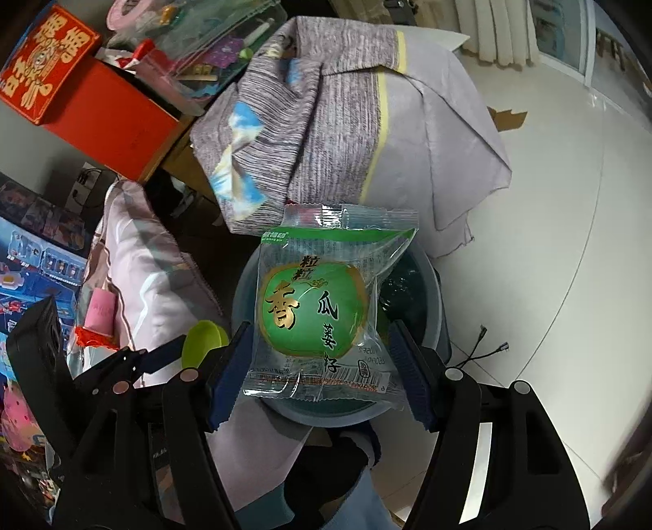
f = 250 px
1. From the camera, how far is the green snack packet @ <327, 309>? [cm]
About 9.7 centimeters from the camera.
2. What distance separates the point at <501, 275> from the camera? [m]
I'd say 0.523 meters.
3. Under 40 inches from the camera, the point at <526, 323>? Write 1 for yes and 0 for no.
1
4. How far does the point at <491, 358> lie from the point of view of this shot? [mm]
Roughly 476 millimeters from the viewpoint.
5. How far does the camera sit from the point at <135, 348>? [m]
Roughly 0.286 meters from the viewpoint.
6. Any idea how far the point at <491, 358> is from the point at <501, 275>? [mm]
Around 210 millimeters, point to point.
